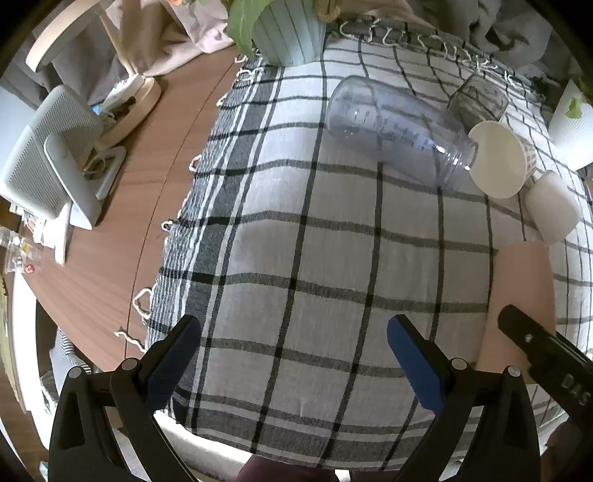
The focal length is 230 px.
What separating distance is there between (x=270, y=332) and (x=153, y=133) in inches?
12.96

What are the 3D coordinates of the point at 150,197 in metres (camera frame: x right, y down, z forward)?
(-0.171, -0.065, 0.228)

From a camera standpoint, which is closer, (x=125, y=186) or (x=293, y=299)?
(x=293, y=299)

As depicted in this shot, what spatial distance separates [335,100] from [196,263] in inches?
7.13

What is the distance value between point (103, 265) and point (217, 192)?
0.188 meters

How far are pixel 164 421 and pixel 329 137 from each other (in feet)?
1.098

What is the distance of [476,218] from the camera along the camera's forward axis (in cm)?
16.3

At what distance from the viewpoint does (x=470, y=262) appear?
15.6cm

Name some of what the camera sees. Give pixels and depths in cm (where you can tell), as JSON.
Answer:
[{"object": "clear plastic jar", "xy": [400, 126]}, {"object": "dark glass", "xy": [478, 99]}, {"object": "white fan", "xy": [48, 159]}, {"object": "cloth", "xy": [296, 241], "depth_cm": 18.2}]

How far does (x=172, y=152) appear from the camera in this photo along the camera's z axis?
243 mm

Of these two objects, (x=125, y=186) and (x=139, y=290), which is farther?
(x=125, y=186)

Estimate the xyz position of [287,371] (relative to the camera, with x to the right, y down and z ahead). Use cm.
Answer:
(-0.5, 9.1, 15.7)

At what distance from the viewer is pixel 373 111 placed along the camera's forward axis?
139 millimetres

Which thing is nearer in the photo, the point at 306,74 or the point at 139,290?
the point at 139,290

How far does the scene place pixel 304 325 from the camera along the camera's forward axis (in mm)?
165

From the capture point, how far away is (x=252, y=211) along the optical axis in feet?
0.639

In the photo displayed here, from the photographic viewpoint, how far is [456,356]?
0.453ft

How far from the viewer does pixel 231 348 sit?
6.59 inches
